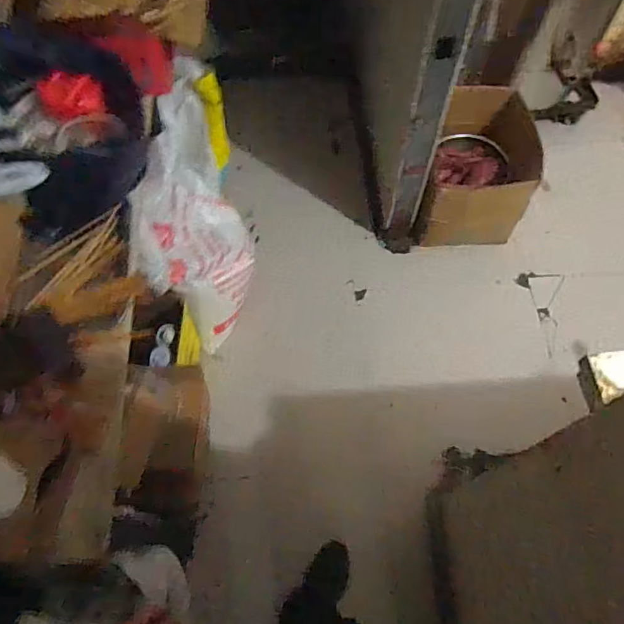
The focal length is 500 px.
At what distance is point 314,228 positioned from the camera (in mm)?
1981

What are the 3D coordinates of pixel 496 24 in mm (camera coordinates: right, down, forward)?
(659, -1032, 1856)

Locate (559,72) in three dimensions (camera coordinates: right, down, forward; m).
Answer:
(0.919, -0.892, 1.931)

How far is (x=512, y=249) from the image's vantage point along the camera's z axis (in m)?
1.901

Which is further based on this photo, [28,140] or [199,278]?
[199,278]

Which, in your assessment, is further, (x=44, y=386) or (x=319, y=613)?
(x=319, y=613)

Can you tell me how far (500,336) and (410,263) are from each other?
410mm

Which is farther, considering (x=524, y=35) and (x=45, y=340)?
(x=524, y=35)

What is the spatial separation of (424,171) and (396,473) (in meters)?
0.964

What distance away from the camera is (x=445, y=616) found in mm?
1285

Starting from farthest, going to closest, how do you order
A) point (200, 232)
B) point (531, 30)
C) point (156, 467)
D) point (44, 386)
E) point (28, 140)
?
point (531, 30)
point (200, 232)
point (156, 467)
point (28, 140)
point (44, 386)

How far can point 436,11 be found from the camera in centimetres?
115.5

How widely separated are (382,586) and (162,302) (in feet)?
3.235

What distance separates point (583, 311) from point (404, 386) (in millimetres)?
711

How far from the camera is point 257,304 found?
1.968 m

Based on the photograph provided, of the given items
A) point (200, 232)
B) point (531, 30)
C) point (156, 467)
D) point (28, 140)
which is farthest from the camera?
point (531, 30)

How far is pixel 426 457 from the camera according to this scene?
1.610 m

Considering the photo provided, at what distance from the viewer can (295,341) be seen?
6.201ft

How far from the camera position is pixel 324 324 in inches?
73.31

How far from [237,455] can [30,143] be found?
1.037 m

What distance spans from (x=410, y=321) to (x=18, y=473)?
4.660 ft

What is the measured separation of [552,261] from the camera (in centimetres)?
187.8

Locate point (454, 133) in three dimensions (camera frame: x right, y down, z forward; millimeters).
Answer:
(507, -643, 1848)
